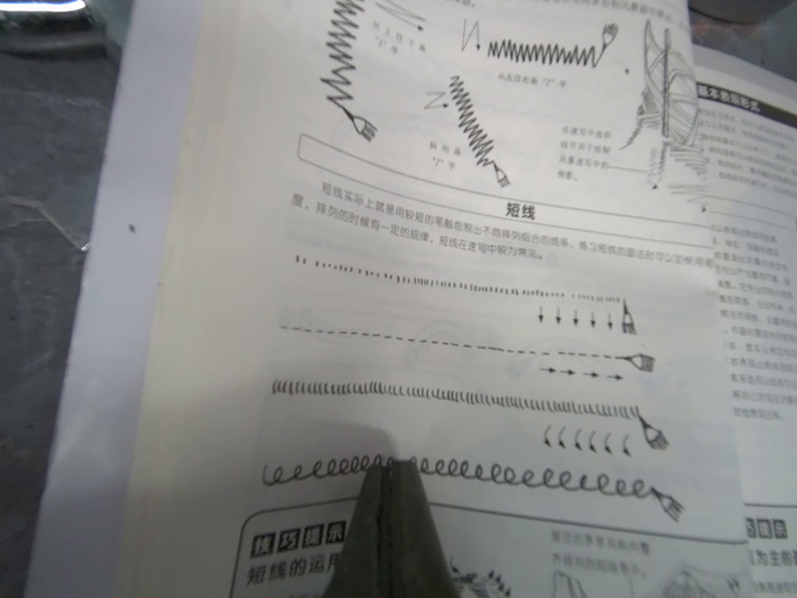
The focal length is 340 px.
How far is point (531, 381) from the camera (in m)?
0.106
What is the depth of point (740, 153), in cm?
14.6
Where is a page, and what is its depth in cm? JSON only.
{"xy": [437, 278], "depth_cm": 11.0}
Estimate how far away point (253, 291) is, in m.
0.094
